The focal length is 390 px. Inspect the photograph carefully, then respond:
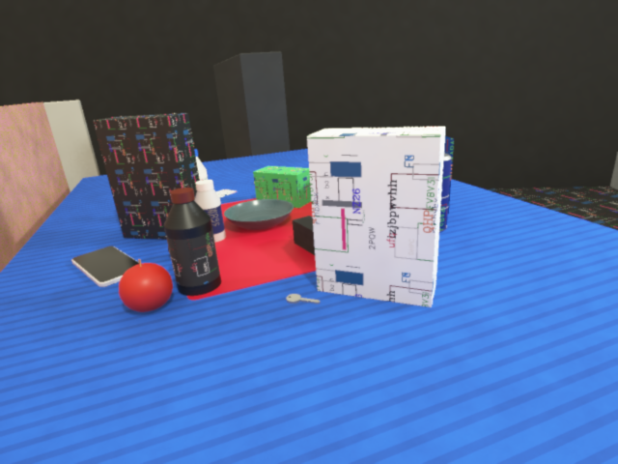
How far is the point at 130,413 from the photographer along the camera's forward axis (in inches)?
13.77

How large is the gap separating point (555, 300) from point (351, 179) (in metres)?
0.29

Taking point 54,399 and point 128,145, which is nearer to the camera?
point 54,399

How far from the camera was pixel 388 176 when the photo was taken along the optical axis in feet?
1.42

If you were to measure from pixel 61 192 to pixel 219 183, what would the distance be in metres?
0.56

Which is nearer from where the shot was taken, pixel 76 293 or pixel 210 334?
pixel 210 334

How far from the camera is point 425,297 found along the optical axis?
1.542 feet

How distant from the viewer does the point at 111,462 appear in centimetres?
30.4

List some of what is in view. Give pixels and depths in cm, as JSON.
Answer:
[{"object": "box", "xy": [377, 211], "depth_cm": 45.3}, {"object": "phone", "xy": [104, 265], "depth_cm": 63.4}, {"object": "bottle", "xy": [191, 245], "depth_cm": 50.8}]

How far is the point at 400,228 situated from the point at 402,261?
1.66 inches

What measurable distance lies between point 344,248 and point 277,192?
42.5cm

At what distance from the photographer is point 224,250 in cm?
67.3

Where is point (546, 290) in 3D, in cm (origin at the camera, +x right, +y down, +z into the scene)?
(30.0, 7.4, 49.1)

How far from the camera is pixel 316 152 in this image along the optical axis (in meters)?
0.45

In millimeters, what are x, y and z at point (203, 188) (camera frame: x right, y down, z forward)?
(-186, -77, 682)

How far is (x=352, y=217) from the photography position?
1.532 feet

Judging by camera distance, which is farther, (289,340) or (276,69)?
(276,69)

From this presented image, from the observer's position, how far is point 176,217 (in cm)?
50.3
